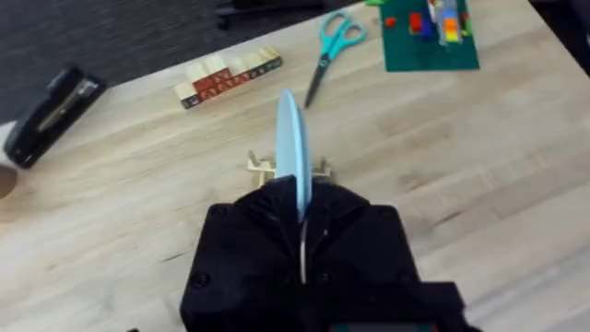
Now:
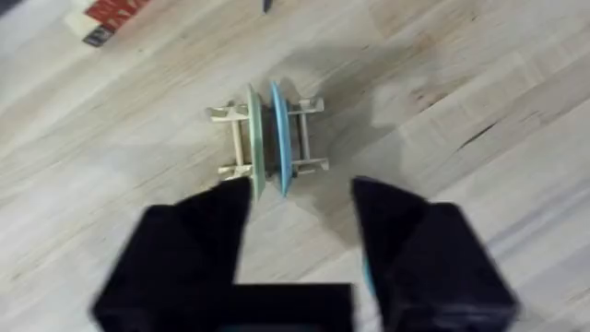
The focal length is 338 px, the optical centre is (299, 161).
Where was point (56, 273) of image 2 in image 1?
[87, 268]
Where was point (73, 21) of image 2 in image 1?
[180, 88]
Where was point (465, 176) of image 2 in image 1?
[438, 249]
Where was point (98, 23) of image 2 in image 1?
[195, 92]
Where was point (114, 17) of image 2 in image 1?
[206, 92]
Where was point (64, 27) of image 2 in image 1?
[172, 91]
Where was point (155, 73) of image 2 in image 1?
[219, 131]
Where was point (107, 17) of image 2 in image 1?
[202, 90]
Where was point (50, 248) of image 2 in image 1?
[91, 245]
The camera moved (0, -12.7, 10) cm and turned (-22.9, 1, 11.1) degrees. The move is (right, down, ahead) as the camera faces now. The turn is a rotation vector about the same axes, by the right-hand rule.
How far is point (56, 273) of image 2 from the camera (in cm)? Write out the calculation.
In image 1: (87, 268)
Lens distortion: small
Corrected for the turn = (87, 268) rotated by (22.9, -1, -11.1) degrees = (103, 168)
Shift in y = 168 − 273 = -105 px
Pixels from centre = 168 − 161 = 7 px
Depth = (focal length × move down − pixels from centre × move ahead) ÷ shift = (338 × (-12.7) − 7 × 10) ÷ (-105) = (-4292.6 − 70) ÷ (-105) = -4362.6 ÷ (-105) = 41.5 cm
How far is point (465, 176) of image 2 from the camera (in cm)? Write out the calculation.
In image 1: (438, 249)
Lens distortion: small
Corrected for the turn = (438, 249) rotated by (22.9, -1, -11.1) degrees = (431, 85)
Shift in y = 85 − 176 = -91 px
Pixels from centre = 85 − 161 = -76 px
Depth = (focal length × move down − pixels from centre × move ahead) ÷ shift = (338 × (-12.7) − (-76) × 10) ÷ (-91) = (-4292.6 − (-760)) ÷ (-91) = -3532.6 ÷ (-91) = 38.8 cm
